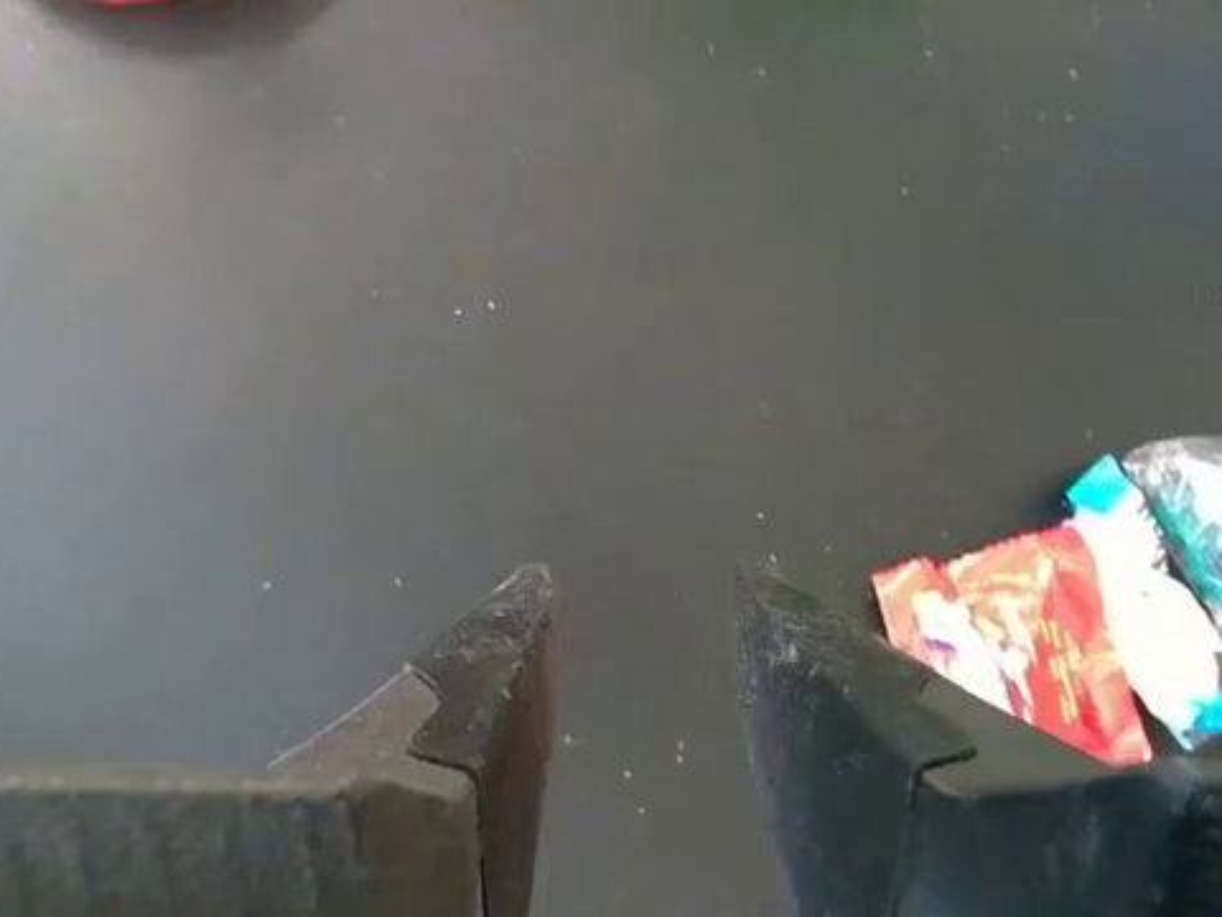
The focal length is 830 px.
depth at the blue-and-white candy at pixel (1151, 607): 26.5 centimeters
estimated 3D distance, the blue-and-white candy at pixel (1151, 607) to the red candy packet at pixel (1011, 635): 4.6 centimeters
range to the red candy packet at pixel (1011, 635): 26.7 centimeters
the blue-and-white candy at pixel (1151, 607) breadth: 2.6 centimeters
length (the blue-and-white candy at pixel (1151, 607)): 8.7 centimeters
